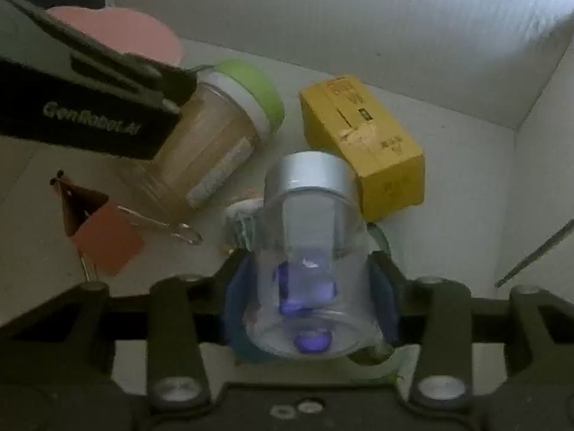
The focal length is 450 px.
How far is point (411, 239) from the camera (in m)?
0.22
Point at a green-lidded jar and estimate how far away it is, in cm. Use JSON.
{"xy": [225, 130], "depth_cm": 20.3}
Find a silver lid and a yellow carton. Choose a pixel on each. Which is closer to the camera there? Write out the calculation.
Silver lid: at (312, 174), depth ≈ 14.5 cm
Yellow carton: at (363, 142), depth ≈ 19.2 cm
Compare the depths: 14.5 < 19.2
Answer: silver lid
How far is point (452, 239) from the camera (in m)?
0.22
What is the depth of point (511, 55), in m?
0.21
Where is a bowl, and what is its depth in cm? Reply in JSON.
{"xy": [123, 34], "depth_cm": 20.0}
